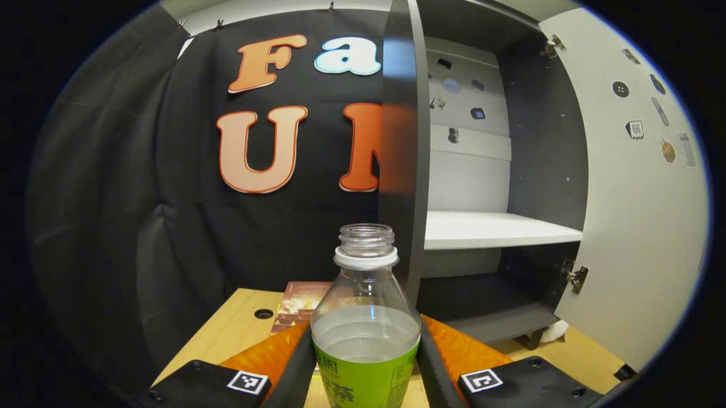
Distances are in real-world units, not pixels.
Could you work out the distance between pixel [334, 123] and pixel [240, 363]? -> 70.9 centimetres
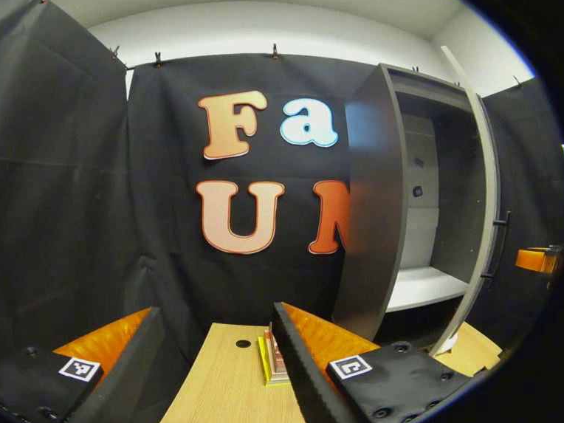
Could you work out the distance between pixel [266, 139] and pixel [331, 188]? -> 33.9 centimetres
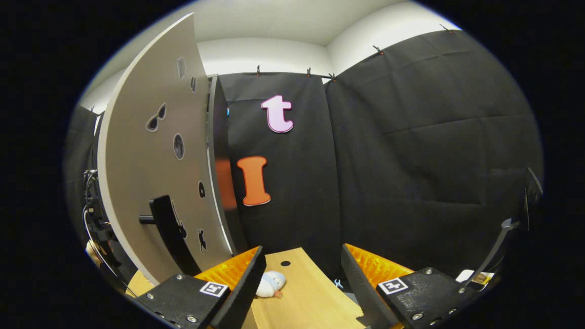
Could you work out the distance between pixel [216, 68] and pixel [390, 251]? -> 81.6 centimetres
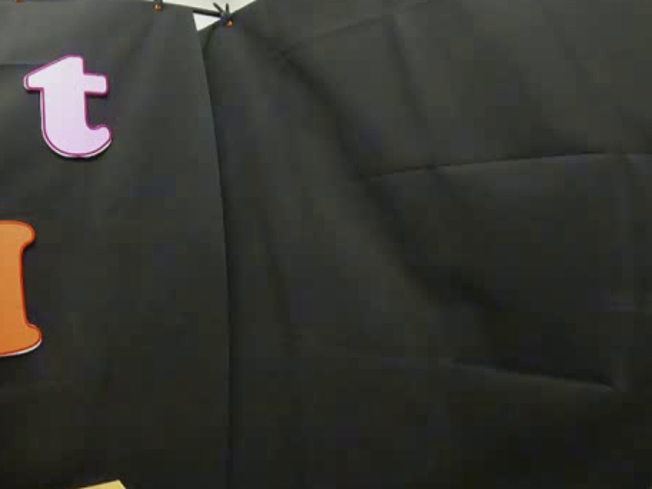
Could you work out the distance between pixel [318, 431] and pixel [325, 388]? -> 4.6 centimetres
